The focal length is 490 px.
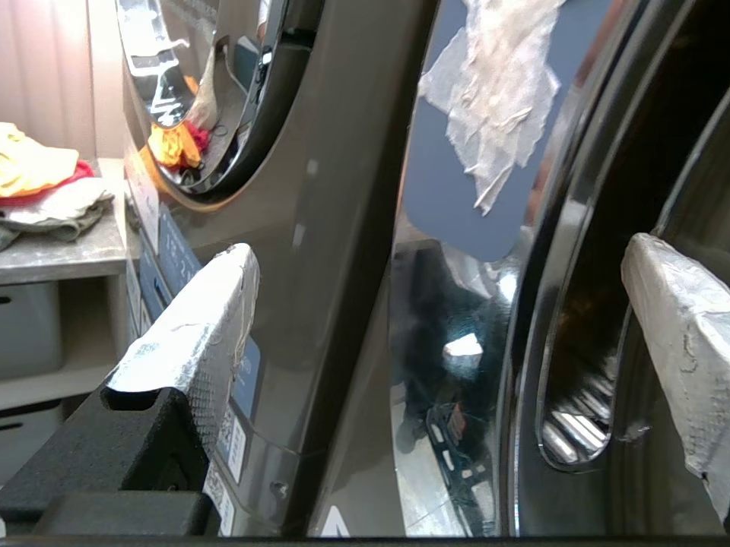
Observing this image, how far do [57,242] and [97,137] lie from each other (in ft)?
1.568

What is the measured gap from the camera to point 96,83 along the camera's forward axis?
1.357 m

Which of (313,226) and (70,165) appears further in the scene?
(70,165)

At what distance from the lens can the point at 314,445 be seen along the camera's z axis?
0.450 metres

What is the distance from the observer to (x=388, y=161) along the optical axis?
0.974 feet

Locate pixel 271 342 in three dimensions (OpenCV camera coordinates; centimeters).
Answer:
(-7.4, 5.5, 39.9)

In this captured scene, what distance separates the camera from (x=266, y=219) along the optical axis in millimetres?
353

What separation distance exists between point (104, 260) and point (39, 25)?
64.3 cm

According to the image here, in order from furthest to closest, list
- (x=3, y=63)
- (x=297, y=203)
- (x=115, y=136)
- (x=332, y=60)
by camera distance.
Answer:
1. (x=115, y=136)
2. (x=3, y=63)
3. (x=297, y=203)
4. (x=332, y=60)

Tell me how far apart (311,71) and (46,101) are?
1.366 metres

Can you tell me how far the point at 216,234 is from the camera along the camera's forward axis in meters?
0.426

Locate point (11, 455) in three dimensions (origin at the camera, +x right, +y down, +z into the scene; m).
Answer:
(-0.961, 0.497, 1.403)

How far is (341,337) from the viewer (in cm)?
37.7

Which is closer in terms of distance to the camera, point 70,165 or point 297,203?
point 297,203

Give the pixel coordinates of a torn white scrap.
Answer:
[493,92]

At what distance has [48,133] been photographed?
1.381 m

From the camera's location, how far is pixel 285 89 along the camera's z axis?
306 millimetres

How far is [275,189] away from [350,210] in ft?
0.184
